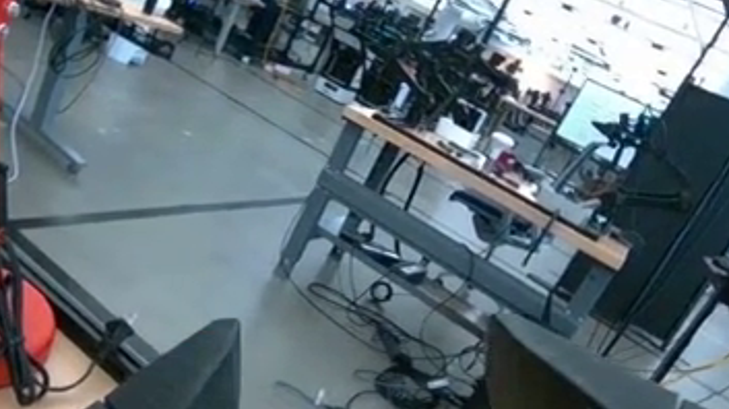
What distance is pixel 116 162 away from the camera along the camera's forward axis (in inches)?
134.27

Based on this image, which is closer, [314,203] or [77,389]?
[77,389]

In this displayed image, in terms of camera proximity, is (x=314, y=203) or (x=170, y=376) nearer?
(x=170, y=376)

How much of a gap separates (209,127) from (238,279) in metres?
2.222

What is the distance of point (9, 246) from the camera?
1.612 ft

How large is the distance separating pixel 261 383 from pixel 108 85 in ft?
9.963

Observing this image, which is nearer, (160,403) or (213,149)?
(160,403)

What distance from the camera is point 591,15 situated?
3.468 metres

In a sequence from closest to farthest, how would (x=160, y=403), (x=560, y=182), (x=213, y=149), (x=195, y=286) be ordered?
(x=160, y=403) < (x=195, y=286) < (x=560, y=182) < (x=213, y=149)

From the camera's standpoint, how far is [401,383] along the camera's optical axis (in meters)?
2.643

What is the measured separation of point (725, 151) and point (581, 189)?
71.0 cm

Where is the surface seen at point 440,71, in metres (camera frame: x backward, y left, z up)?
(-3.301, -0.356, 0.640)

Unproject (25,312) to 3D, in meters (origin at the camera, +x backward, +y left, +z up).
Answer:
(-0.515, 0.277, -0.088)

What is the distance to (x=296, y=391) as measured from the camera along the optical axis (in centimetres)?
232.4

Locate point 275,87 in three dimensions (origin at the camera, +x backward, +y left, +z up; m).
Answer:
(-5.606, 0.763, 0.978)

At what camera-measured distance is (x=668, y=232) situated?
302.9cm

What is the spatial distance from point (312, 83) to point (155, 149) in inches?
79.25

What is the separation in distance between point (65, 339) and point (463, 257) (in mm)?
2356

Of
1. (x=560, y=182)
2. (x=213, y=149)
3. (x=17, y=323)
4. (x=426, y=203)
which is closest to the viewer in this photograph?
(x=17, y=323)

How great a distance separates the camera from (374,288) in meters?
3.443

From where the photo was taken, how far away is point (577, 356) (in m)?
0.089

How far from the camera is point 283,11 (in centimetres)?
551.5

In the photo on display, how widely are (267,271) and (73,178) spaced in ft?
3.296
